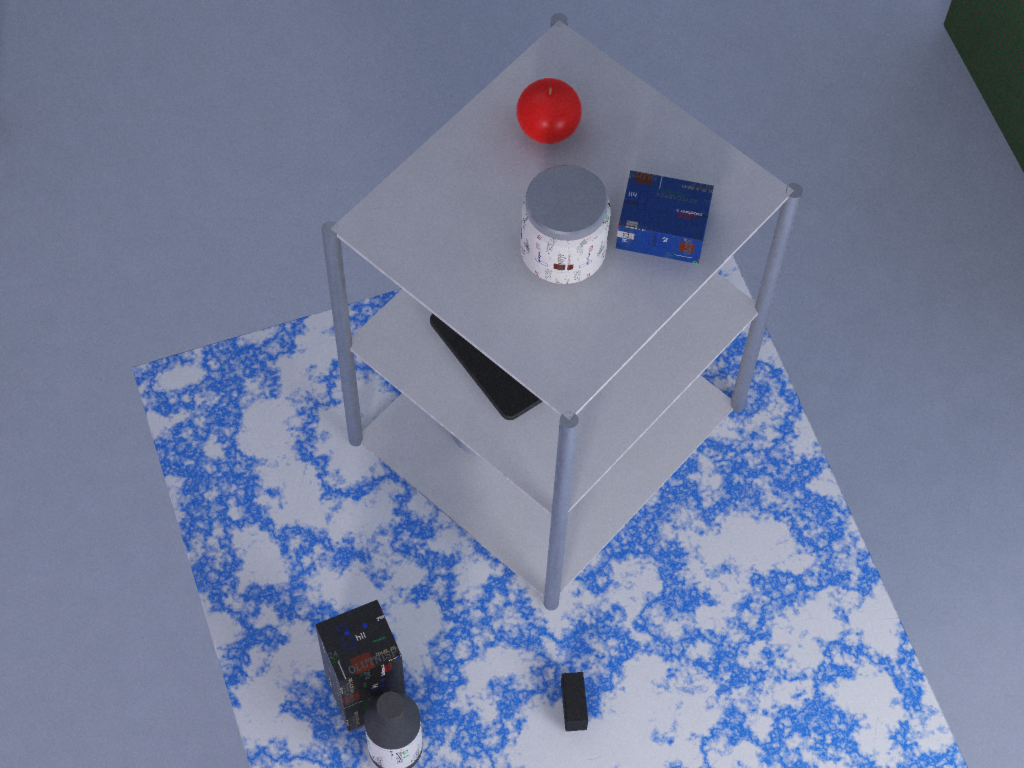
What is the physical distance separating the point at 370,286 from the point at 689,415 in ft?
3.066

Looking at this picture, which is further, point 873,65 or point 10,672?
point 873,65

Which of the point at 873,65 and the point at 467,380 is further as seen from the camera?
the point at 873,65

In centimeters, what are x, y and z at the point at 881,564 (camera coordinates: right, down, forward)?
(56.7, 27.7, 308.5)

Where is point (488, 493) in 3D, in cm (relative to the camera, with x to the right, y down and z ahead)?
(-2.9, 13.3, 244.4)

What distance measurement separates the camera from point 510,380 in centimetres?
222.7

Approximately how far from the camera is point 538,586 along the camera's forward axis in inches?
94.12

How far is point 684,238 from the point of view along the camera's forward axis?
1984 millimetres

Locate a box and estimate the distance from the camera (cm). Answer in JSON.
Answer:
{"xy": [664, 217], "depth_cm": 199.3}

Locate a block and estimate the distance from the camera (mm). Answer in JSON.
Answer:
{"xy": [574, 701], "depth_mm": 2297}

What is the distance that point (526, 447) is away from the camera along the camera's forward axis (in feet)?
7.216

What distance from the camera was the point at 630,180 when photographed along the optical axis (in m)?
2.012

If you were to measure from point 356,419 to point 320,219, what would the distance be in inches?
39.23

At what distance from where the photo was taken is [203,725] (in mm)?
2952

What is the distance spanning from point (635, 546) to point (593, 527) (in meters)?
0.055

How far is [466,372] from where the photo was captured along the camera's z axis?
2.240 metres

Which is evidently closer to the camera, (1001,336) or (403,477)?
(403,477)

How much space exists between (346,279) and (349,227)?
1266 millimetres

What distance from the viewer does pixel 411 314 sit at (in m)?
2.272
